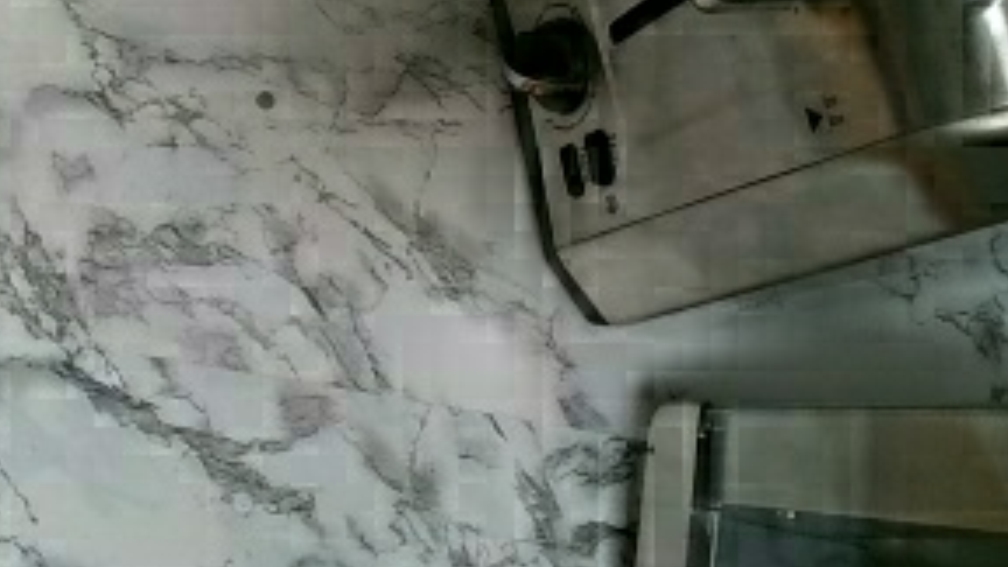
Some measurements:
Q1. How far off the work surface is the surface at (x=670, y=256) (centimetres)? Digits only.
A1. 8

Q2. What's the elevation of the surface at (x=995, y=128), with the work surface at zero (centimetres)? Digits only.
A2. 17

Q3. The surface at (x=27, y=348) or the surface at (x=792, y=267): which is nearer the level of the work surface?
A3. surface at (x=27, y=348)

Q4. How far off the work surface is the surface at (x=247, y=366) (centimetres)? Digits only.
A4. 0

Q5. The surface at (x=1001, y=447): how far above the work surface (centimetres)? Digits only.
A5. 13

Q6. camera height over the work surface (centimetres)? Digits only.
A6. 33

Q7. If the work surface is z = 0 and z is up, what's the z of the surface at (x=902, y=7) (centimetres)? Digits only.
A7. 16

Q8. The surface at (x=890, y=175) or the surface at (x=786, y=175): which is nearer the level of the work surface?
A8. surface at (x=786, y=175)

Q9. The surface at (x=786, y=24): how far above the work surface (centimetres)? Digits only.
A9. 14

